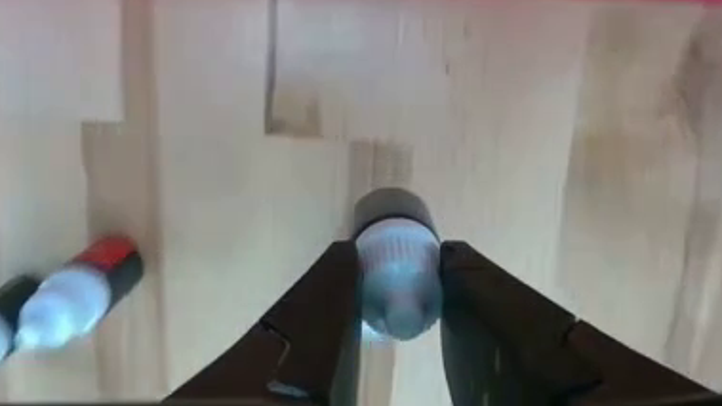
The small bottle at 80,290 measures 18 mm across.
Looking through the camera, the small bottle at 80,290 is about 164 mm away.
